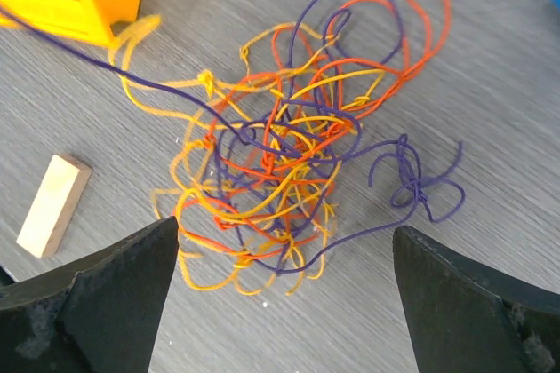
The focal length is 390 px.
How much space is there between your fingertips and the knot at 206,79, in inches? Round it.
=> 6 in
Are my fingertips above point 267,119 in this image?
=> nope
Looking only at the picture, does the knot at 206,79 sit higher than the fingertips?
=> yep
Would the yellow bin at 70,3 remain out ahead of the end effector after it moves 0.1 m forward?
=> yep
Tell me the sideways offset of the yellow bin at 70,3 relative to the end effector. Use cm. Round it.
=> 13 cm to the left
